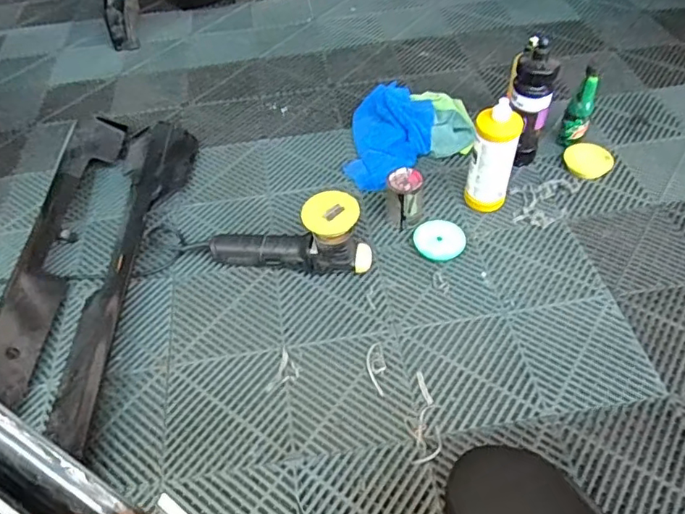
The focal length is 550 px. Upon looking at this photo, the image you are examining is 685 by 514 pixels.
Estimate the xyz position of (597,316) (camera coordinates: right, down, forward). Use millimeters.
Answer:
(437, 102, 942)

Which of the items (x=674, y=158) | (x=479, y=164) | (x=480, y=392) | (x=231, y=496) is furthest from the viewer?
(x=674, y=158)

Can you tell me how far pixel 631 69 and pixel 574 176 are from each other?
0.48 meters

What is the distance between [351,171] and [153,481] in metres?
0.72

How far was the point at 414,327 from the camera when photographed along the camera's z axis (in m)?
0.95

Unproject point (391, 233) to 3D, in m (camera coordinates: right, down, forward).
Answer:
(0.098, -0.047, 1.100)

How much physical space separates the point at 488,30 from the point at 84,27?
1.23 metres

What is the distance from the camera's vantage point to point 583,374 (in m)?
0.88

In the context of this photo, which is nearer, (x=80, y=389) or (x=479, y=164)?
(x=80, y=389)

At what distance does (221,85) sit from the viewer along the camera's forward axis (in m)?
1.46

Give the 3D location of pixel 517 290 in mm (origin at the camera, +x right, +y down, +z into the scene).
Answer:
(317, 61, 996)

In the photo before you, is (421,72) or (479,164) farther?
(421,72)

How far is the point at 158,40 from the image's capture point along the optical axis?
5.372 feet

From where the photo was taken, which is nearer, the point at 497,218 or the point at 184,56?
the point at 497,218

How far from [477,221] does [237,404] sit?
585 mm

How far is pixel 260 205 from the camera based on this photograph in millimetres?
1169

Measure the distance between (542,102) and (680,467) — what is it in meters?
0.68

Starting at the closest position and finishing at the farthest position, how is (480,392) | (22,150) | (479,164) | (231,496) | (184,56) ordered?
(231,496) < (480,392) < (479,164) < (22,150) < (184,56)

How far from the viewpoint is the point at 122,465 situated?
819 millimetres

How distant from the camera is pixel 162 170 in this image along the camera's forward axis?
120.3cm

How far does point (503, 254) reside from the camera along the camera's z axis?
104.8cm

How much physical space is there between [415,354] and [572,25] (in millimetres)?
1132

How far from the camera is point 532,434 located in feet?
2.71
